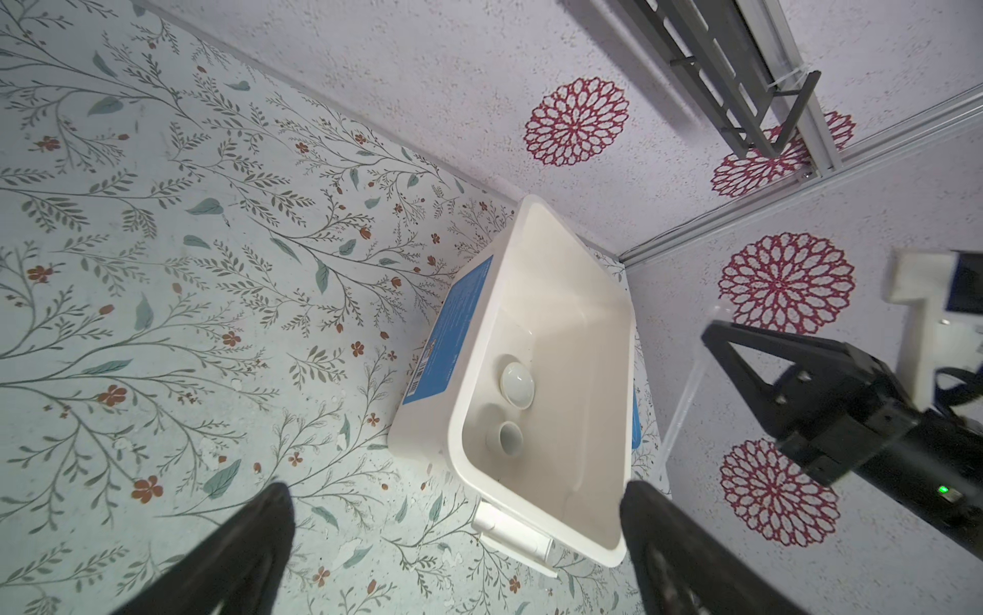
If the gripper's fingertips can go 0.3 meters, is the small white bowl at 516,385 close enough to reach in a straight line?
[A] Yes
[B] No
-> B
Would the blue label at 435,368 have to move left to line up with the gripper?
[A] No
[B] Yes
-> A
